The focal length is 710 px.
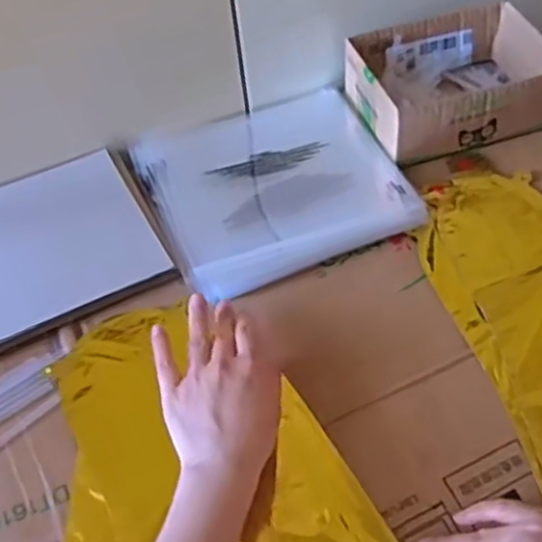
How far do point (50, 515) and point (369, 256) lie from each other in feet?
1.067

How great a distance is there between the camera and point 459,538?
449mm

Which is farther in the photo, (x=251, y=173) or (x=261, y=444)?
(x=251, y=173)

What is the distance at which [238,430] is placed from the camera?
476 mm

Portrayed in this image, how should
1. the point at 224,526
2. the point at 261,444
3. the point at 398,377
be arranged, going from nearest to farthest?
the point at 224,526 < the point at 261,444 < the point at 398,377

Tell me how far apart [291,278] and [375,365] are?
0.109m

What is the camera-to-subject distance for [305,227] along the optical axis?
25.71 inches

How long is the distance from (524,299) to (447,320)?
0.217ft

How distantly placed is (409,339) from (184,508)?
23.4 cm

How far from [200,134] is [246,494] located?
396 millimetres

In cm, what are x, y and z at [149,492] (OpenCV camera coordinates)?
(-8.3, 15.6, 50.7)

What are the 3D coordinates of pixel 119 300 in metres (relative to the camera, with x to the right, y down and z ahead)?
(-0.124, 0.026, 0.614)

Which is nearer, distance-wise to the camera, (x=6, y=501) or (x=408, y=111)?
(x=6, y=501)

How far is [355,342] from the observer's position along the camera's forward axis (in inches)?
22.80

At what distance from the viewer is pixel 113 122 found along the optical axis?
0.724 m

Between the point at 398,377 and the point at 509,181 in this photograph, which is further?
the point at 509,181

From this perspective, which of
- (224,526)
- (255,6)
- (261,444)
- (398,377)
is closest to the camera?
(224,526)

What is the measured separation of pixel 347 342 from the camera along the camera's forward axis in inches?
22.77

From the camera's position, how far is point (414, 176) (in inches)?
26.62

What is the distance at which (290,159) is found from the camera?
0.696 m

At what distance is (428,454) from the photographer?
0.517m

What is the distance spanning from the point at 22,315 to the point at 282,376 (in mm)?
224

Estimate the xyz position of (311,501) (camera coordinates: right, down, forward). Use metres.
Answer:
(0.029, 0.159, 0.486)
